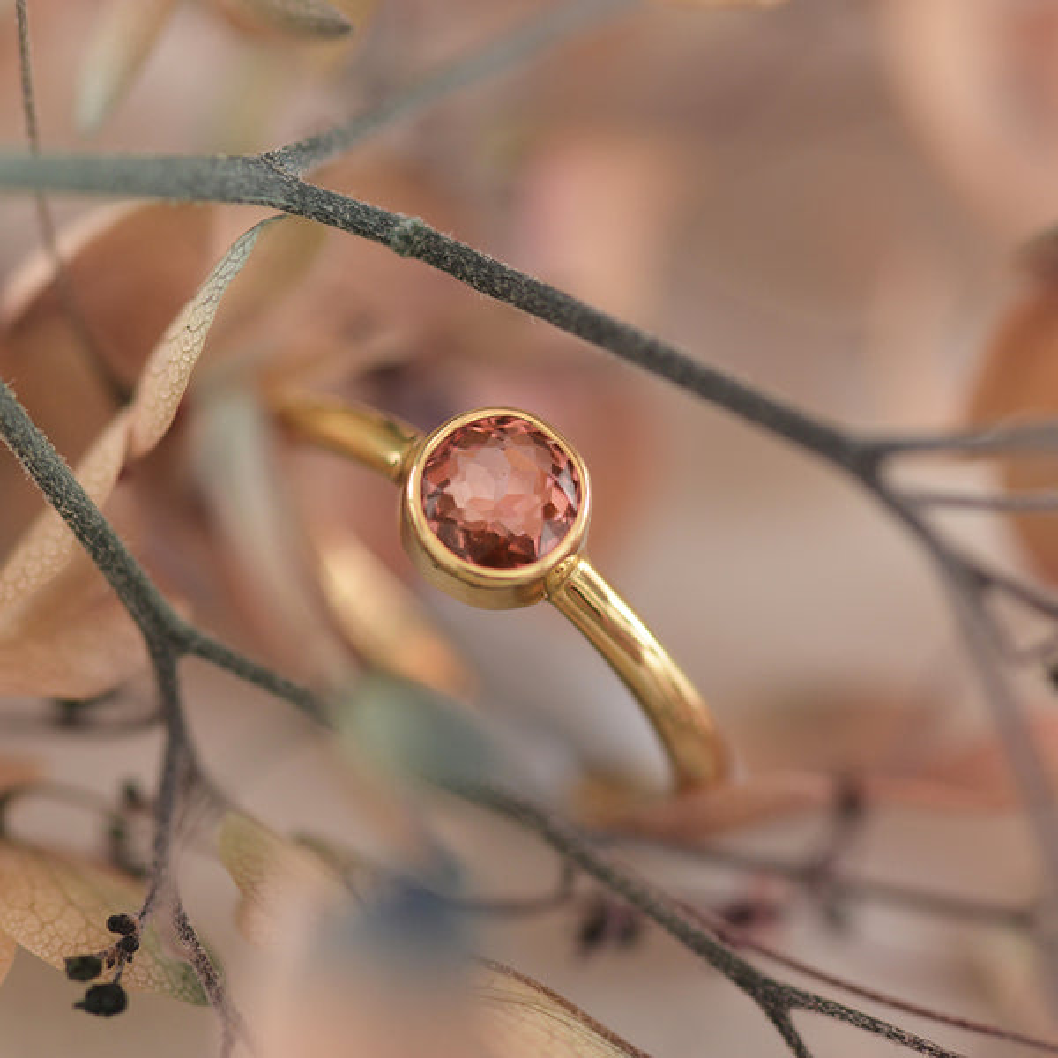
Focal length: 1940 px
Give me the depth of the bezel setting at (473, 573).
I'd estimate 6.9 centimeters.
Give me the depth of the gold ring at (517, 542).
I'd estimate 6.9 centimeters.
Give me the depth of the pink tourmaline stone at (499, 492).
I'd estimate 6.9 centimeters.
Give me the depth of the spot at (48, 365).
I'd estimate 8.7 centimeters.
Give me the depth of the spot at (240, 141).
I'd estimate 9.2 centimeters.
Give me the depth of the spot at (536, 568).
I'd estimate 6.9 centimeters.
